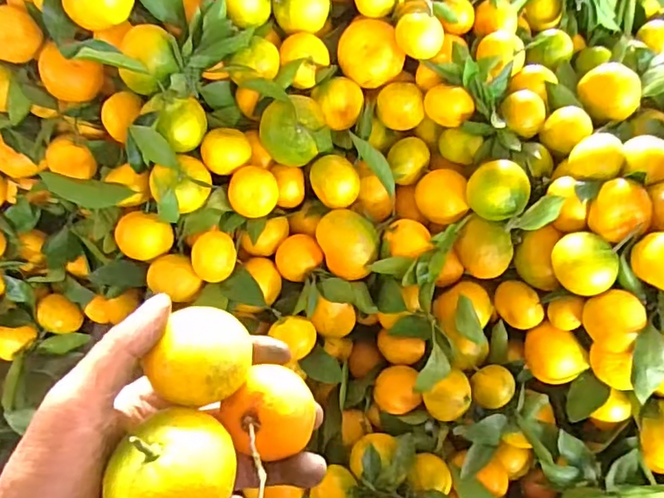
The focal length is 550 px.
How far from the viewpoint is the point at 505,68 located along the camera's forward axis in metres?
0.62

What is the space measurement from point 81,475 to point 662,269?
20.45 inches

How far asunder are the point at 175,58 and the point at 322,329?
323mm

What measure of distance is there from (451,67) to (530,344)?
0.33m

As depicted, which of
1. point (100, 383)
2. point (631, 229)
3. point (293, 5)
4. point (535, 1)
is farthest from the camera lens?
point (535, 1)

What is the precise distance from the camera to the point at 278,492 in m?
0.60

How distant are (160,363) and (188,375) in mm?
15

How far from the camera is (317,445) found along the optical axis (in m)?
0.62

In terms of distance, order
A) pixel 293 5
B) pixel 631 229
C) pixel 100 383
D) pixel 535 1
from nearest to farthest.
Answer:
pixel 100 383 < pixel 631 229 < pixel 293 5 < pixel 535 1

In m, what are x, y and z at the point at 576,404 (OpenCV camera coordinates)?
(0.265, 0.168, 0.597)

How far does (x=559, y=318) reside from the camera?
1.971ft

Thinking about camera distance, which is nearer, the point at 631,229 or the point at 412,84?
the point at 631,229

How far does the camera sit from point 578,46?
0.71 m

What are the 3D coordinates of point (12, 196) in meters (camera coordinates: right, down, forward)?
(-0.405, -0.066, 0.697)

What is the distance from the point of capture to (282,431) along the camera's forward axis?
270 millimetres

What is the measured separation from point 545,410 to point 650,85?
1.332 ft

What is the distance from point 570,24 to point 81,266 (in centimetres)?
70.0

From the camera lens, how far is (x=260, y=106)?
0.62 meters

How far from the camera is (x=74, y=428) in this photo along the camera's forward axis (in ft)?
0.77

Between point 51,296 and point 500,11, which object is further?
point 51,296

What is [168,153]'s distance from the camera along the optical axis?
56.4 cm

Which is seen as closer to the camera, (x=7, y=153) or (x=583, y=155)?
(x=583, y=155)

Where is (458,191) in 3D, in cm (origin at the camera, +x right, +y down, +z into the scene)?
(14.1, -6.4, 61.4)
